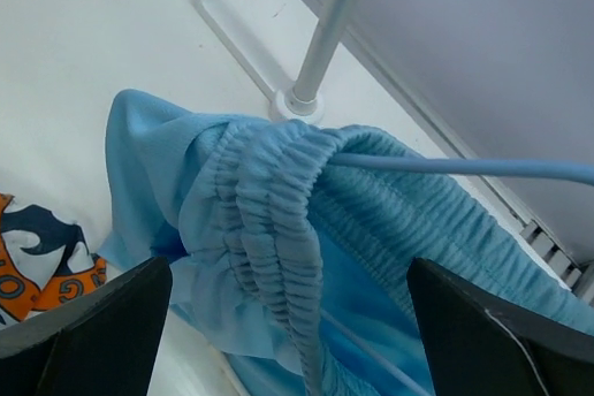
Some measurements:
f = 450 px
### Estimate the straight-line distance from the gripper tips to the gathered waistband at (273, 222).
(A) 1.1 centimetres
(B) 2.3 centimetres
B

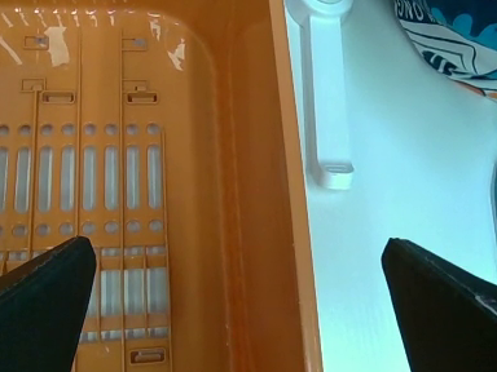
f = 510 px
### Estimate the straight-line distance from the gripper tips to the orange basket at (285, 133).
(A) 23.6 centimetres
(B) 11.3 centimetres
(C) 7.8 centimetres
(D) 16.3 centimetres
B

